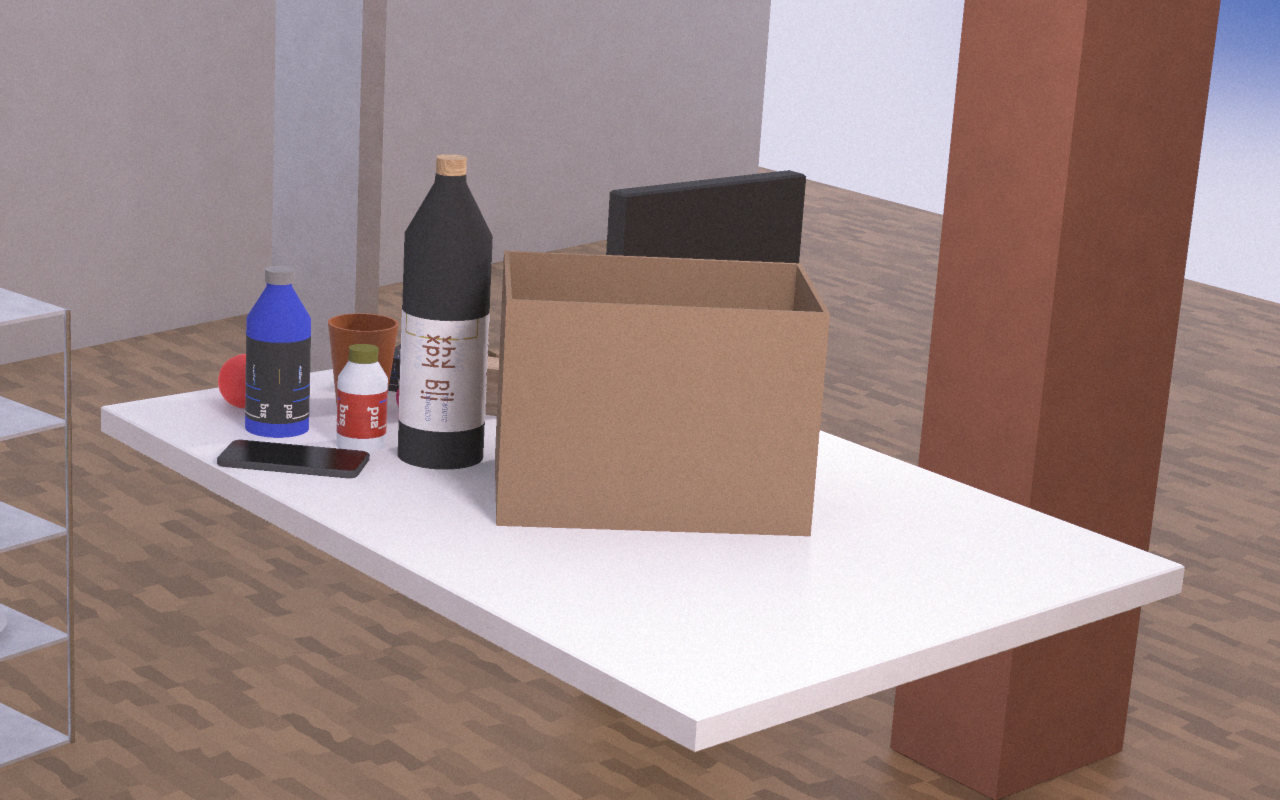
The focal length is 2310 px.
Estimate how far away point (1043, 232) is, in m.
3.31
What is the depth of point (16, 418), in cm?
340.3
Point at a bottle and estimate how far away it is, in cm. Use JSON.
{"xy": [445, 325], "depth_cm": 228.6}
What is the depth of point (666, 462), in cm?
217.3
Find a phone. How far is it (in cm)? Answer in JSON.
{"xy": [293, 459], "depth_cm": 230.6}
